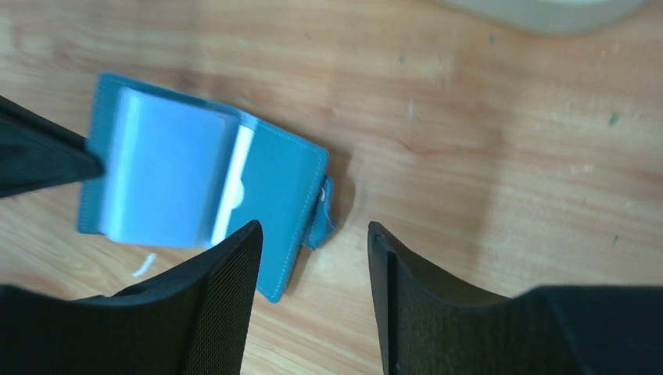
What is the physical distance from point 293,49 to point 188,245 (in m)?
0.146

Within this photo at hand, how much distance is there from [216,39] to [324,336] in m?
0.217

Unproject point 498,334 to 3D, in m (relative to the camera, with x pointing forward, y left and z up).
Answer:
(0.043, -0.022, -0.019)

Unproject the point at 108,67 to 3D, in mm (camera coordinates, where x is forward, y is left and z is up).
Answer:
(290, 192, 103)

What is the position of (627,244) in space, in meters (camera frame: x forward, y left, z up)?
(0.149, -0.134, -0.026)

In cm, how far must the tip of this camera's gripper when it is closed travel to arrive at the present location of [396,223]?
6.1

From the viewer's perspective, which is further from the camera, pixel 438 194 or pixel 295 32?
pixel 295 32

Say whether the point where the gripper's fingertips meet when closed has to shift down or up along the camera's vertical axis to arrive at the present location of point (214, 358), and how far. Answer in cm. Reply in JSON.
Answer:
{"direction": "down", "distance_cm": 2.6}

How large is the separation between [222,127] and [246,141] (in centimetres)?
1.7

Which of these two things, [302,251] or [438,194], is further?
[302,251]

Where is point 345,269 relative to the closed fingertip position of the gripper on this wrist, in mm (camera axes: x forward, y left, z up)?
(55, -16, -32)

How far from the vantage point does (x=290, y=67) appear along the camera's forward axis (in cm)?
21.6

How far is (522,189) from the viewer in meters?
0.165

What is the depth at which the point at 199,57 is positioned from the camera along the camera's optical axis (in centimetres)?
24.8

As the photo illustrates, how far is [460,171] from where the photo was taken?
17.7 cm

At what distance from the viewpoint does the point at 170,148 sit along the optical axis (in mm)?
198

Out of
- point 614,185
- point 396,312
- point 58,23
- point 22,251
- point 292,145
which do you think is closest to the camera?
point 396,312

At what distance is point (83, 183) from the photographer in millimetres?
203

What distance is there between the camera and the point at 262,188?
0.210 meters

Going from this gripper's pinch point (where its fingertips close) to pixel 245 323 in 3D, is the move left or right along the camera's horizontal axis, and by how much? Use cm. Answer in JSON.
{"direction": "left", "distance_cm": 2.4}

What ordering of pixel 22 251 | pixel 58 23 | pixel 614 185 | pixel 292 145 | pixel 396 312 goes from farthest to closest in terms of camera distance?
pixel 22 251, pixel 58 23, pixel 292 145, pixel 614 185, pixel 396 312

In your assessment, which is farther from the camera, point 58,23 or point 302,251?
point 58,23

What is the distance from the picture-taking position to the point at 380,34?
192mm

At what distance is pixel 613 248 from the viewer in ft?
0.495

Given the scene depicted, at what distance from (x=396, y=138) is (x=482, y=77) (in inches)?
2.09

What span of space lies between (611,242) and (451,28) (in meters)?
0.129

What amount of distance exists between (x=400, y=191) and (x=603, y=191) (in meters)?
0.093
